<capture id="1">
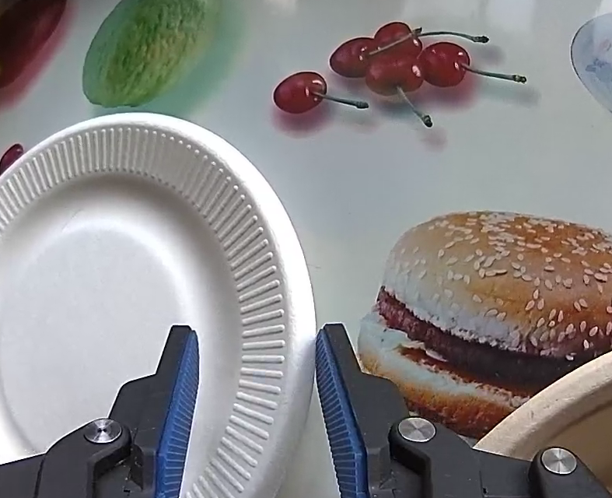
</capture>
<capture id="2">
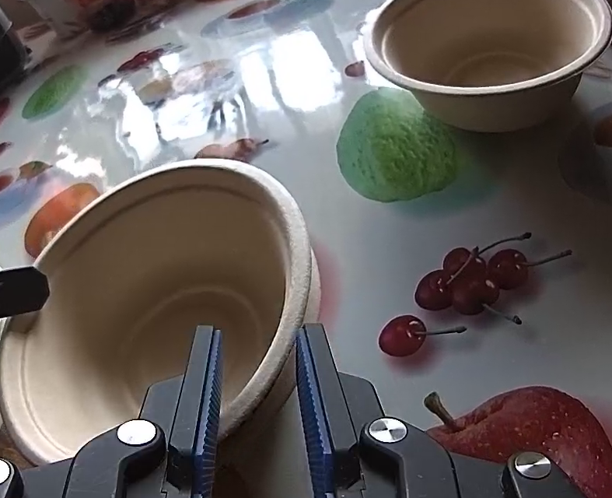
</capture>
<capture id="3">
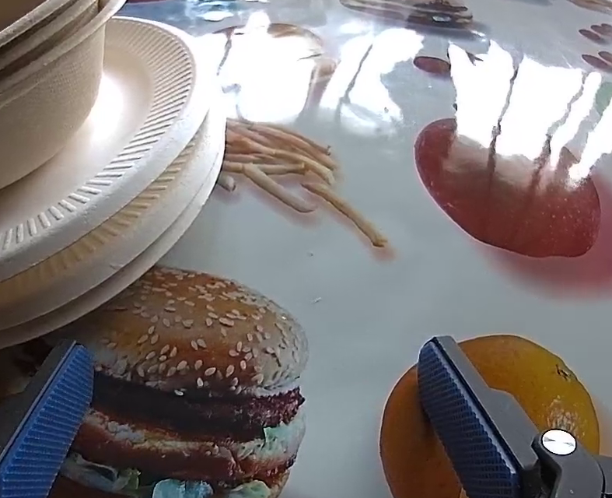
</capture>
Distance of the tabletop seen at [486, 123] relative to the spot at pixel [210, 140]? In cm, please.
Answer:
12.7 cm
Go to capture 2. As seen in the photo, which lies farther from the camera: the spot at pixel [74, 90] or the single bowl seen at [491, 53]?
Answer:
the spot at pixel [74, 90]
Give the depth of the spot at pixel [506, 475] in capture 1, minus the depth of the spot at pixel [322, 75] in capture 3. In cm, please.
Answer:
-14.8 cm
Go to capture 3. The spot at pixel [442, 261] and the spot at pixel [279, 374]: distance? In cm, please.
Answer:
6.4 cm
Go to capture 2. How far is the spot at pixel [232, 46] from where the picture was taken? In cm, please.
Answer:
36.7 cm
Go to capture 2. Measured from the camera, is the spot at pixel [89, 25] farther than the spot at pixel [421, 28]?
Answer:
yes
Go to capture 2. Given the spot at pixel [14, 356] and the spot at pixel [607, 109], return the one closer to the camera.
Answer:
the spot at pixel [14, 356]
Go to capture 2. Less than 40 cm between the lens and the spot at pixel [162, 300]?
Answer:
yes
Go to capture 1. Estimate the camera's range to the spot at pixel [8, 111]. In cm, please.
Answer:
21.4 cm
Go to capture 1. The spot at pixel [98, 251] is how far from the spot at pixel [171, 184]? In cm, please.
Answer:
4.0 cm
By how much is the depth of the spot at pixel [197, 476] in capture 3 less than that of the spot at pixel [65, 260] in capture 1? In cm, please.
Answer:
6.8 cm
